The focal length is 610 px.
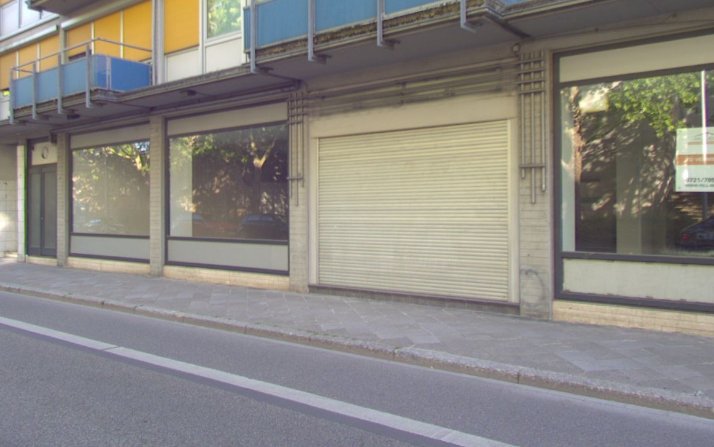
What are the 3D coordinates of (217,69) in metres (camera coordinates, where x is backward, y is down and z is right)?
(-11.74, -2.94, -2.75)

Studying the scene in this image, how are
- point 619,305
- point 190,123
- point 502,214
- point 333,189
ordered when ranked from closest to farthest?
point 619,305 < point 502,214 < point 333,189 < point 190,123

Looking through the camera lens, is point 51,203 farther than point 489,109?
Yes

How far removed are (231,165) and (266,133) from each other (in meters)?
7.97

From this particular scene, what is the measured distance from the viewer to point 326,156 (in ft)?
33.9

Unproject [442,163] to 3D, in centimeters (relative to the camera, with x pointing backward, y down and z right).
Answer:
(-910, -84, 123)

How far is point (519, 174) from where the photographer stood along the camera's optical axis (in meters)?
8.46

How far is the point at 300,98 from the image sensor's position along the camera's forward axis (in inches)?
406

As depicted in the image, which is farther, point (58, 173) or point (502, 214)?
point (58, 173)

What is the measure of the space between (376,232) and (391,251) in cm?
40

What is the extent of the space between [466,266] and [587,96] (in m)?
2.68

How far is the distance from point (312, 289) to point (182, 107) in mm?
4668

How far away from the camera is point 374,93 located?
9573mm

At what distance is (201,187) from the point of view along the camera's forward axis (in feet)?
61.2

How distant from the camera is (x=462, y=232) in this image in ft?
29.3

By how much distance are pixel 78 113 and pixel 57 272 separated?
405 centimetres

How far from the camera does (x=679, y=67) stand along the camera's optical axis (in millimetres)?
7442

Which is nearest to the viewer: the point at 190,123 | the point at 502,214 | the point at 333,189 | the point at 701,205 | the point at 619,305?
the point at 619,305

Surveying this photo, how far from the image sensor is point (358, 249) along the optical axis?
9919 millimetres

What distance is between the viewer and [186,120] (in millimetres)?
12253

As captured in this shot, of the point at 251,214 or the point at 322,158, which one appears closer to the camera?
the point at 322,158

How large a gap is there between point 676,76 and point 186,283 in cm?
878

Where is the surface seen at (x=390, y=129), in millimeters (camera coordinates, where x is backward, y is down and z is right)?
(-9505, -1410, 497)
